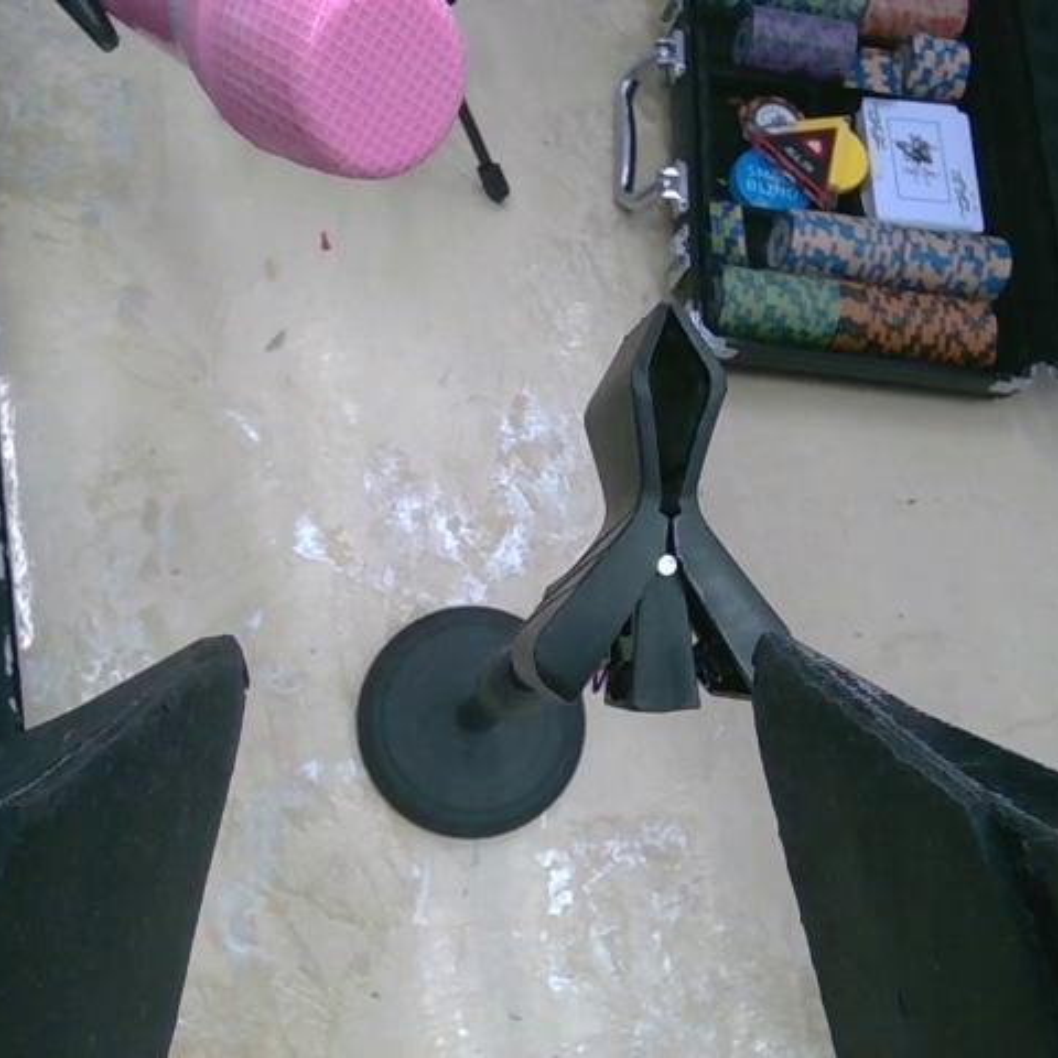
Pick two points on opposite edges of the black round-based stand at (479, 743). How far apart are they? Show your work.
Physical size ≈ 10.7 cm
Endpoints: (396, 638), (537, 816)
Size in pixels = √((537 − 396)² + (816 − 638)²) = 227 px
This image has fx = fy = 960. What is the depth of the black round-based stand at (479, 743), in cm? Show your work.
Distance from the camera = focal length × physical size / size in pixels = 960 × 10.7 / 227 = 45.3 cm
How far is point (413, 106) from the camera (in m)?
0.177
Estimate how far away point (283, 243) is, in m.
0.525
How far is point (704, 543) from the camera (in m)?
0.181
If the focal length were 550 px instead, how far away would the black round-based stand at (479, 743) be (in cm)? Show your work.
Distance from the camera = focal length × physical size / size in pixels = 550 × 10.7 / 227 = 25.9 cm
